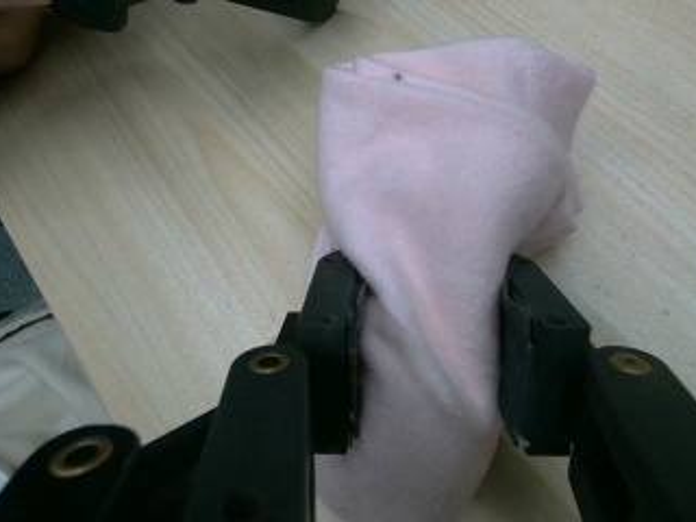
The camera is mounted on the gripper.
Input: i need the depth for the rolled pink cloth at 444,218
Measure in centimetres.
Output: 8.1
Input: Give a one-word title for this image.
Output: Grasping
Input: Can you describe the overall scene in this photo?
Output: A black two-fingered gripper reaches in from the bottom of the view over a light wood-grain tabletop, with a bunched piece of soft pink fabric between its jaws. Part of another dark object shows at the top left, and some pale fabric is visible past the table's edge at the lower left.
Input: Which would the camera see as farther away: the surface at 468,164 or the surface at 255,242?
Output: surface at 255,242
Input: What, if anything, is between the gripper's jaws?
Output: A folded piece of pink fabric is between the jaws.
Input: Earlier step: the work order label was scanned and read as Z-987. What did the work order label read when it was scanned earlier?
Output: The work order label read Z-987.
